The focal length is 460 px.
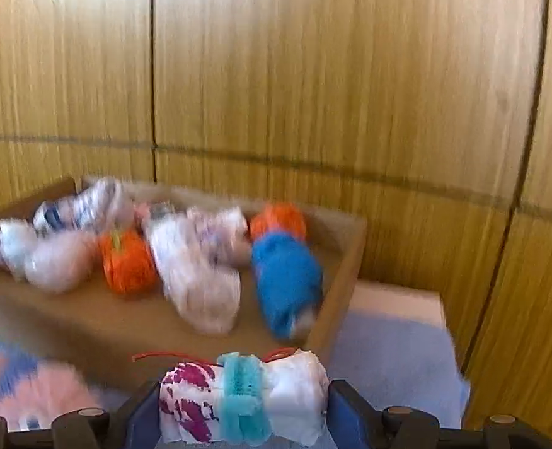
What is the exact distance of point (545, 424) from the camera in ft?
1.357

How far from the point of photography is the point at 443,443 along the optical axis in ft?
0.281

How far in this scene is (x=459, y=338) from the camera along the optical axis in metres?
0.414

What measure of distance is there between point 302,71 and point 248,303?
0.631ft

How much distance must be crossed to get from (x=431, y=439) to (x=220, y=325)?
22.3 cm

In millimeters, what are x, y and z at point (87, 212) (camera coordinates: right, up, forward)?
(-163, 13, 387)

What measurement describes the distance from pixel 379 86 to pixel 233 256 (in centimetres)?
17.9

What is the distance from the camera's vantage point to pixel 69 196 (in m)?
0.462

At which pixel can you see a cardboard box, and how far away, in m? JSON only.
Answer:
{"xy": [41, 320], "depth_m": 0.240}

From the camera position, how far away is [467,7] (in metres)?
0.315

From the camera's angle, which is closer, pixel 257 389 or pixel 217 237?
pixel 257 389

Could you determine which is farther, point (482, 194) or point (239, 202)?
point (239, 202)

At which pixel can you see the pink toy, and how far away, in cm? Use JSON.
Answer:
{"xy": [28, 395], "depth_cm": 17.5}

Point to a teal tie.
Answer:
[246,398]

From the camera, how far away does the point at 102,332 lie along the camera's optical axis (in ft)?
0.739

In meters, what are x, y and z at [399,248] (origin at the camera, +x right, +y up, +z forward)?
(0.109, -0.019, 0.404)

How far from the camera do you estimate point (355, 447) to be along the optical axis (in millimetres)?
98

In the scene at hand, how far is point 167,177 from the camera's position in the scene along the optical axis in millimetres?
452

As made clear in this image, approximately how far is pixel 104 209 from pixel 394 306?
0.839 feet

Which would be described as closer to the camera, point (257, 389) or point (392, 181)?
point (257, 389)
